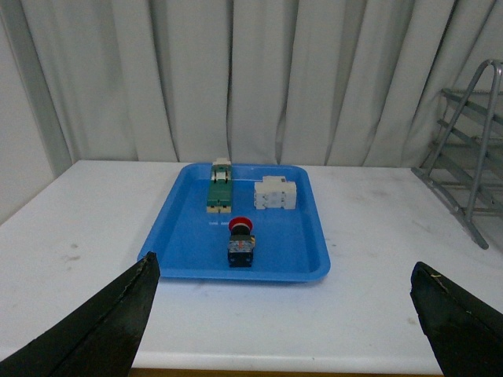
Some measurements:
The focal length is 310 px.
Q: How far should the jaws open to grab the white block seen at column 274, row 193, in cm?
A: 7.9 cm
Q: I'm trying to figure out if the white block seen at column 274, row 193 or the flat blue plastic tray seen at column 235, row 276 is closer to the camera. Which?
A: the flat blue plastic tray
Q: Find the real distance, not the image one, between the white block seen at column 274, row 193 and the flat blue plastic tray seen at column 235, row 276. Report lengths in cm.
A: 21.3 cm
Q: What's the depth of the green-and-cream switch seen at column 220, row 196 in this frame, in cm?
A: 57.2 cm
